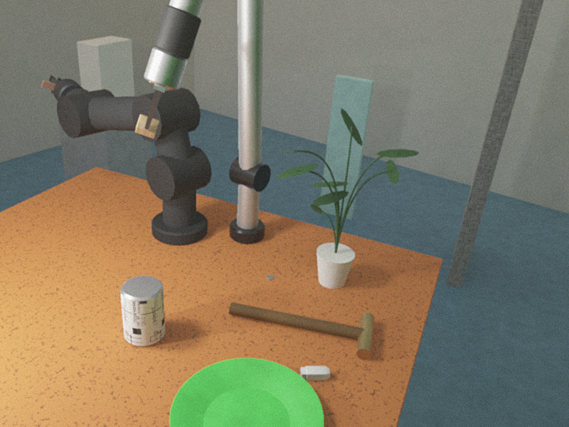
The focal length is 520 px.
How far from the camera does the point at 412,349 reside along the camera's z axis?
0.993 meters

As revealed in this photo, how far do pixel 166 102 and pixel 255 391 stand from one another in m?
0.647

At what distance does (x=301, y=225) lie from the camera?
55.02 inches

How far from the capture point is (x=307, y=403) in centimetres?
83.3

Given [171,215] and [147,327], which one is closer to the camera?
[147,327]

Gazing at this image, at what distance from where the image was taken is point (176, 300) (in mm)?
1067

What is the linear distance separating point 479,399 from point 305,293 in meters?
1.383

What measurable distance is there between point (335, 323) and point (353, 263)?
27.0 cm

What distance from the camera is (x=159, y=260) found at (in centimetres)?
119.2

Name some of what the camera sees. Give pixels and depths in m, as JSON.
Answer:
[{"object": "block", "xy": [142, 126], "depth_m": 0.902}, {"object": "hammer", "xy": [314, 325], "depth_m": 1.001}, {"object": "can", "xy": [143, 310], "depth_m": 0.901}, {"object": "plug", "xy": [315, 373], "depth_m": 0.894}]

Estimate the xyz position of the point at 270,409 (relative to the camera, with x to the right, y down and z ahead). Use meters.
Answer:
(-0.022, 0.315, 0.832)

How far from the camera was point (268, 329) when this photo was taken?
1009mm

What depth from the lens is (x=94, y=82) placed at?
2.717 meters

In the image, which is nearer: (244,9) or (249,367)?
(249,367)

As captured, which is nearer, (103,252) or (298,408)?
(298,408)

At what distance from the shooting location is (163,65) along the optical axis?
0.872 metres

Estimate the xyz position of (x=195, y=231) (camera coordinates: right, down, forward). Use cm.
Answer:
(-21.7, 4.4, 125.7)

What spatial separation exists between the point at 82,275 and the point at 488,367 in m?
1.867
